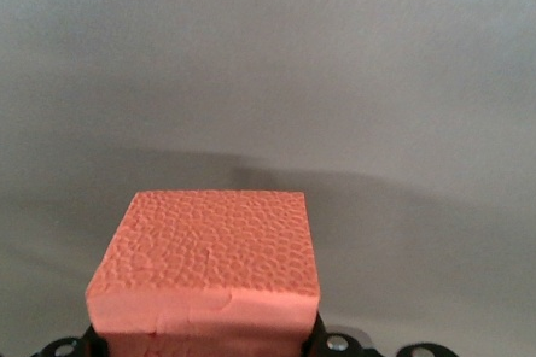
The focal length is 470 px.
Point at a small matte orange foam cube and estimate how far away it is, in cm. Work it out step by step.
Location: (202, 294)
Edges: (87, 304), (316, 304)
Apparent span = 316 - 87 = 229 px
True span: about 5.6 cm
Depth = focal length * true span / apparent span = 470 * 5.6 / 229 = 11.5 cm
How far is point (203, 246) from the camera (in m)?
0.132
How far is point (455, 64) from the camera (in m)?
0.189
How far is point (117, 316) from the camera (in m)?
0.114
